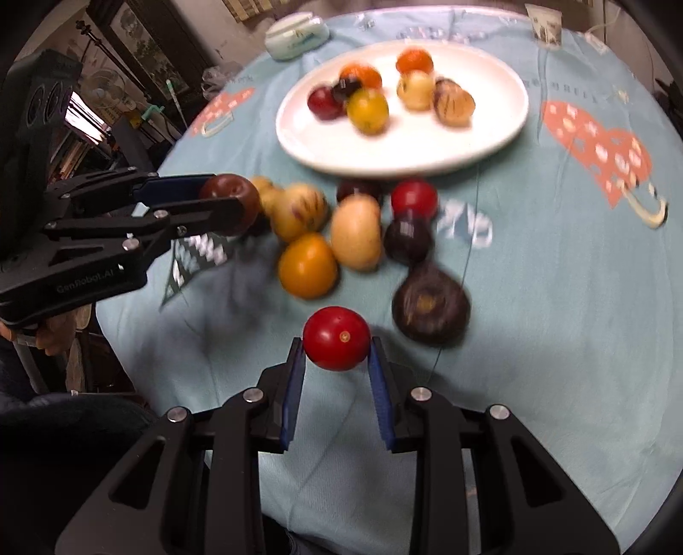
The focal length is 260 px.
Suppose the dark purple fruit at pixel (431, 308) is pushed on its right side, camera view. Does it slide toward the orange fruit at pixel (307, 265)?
Yes.

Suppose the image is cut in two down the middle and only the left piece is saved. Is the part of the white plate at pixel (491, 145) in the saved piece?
No.

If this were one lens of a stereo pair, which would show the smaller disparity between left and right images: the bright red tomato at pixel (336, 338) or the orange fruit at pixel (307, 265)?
The orange fruit.

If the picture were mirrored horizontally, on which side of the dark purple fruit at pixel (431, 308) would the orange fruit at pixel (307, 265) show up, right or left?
Right.

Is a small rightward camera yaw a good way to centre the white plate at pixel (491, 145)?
Yes.

